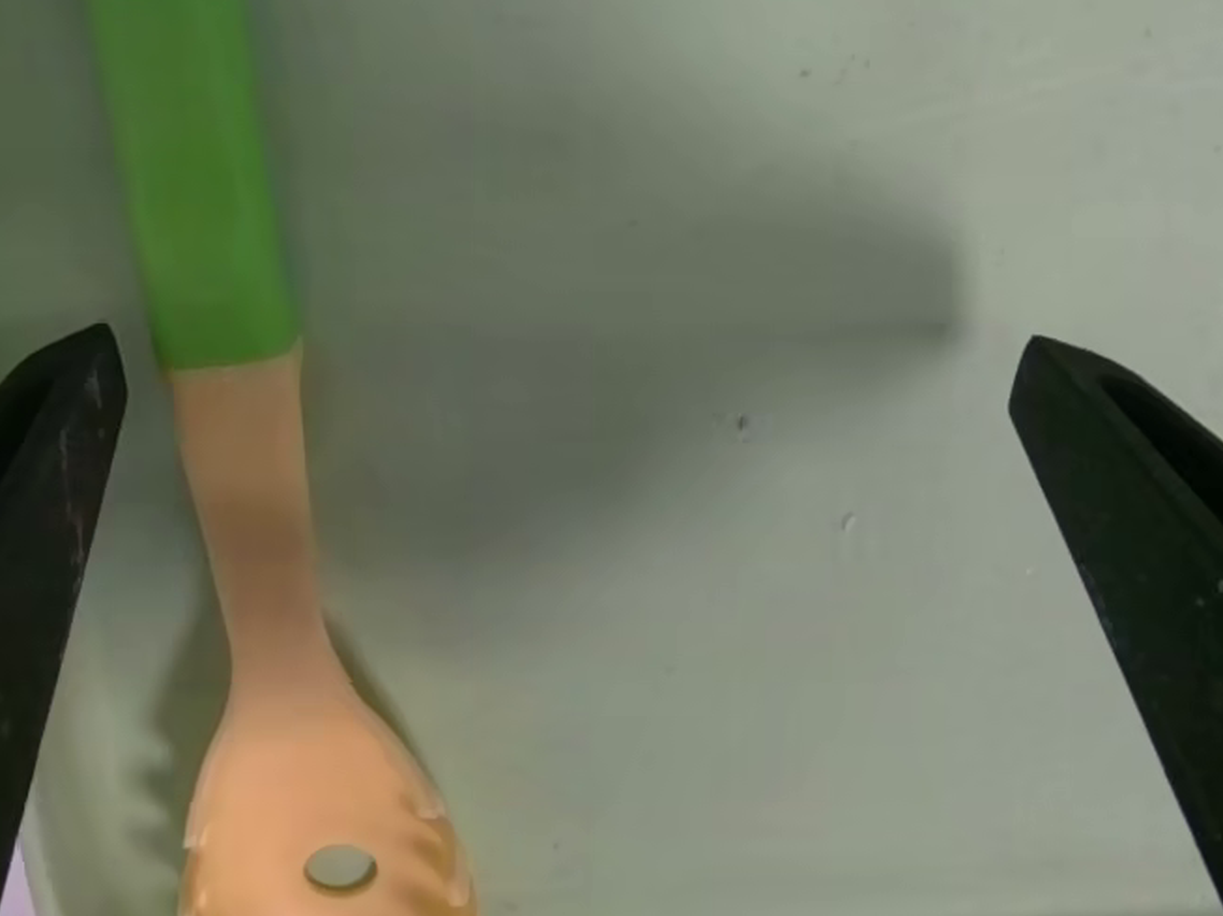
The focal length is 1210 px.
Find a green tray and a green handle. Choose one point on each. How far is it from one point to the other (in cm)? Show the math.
Green tray: pixel (784, 101), depth: about 13.0 cm
Green handle: pixel (227, 260), depth: about 12.1 cm
Gap in the image plane: about 6.1 cm
Depth gap = 13.0 - 12.1 = 0.9 cm
Total distance = sqrt(gap in the image plane^2 + depth gap^2) = sqrt(6.1^2 + 0.9^2) = 6.2 cm
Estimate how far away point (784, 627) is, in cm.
15.3
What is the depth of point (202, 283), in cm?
12.1
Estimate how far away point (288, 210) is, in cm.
13.2
